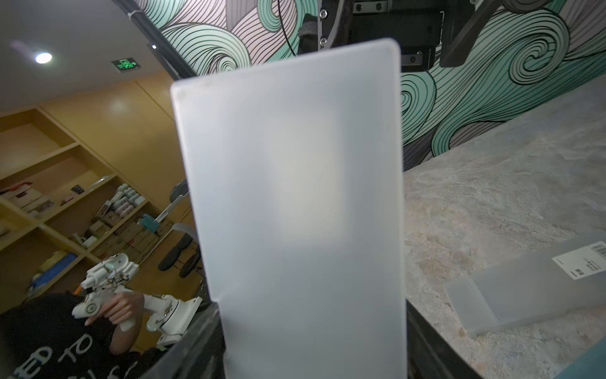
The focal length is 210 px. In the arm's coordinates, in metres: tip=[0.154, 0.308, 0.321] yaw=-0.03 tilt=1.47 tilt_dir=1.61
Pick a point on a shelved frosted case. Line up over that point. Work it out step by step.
Shelved frosted case: pixel (289, 130)
Going straight down, the gripper lands at: (308, 308)
Gap right in the image ≈ 0.039 m (measured in the arm's xy plane; from this camera angle, the point appears left of the landing spot)
Gap up in the image ≈ 0.010 m
Image right, in the arm's axes = (cos(yaw), sin(yaw)) = (cos(-0.03), sin(-0.03)) = (1.000, -0.030)
Image up, in the arm's axes = (-sin(yaw), cos(yaw)) = (0.030, 1.000)
Move = gap right × image right + gap up × image up = 0.039 × (1.000, -0.030) + 0.010 × (0.030, 1.000) = (0.039, 0.009) m
Goal = tip + move = (0.154, 0.308) + (0.039, 0.009) = (0.193, 0.317) m
Distance to move = √(0.039² + 0.009²) = 0.040 m
Lined up before moving (within 0.02 m)? 0.040 ≥ 0.02, so no
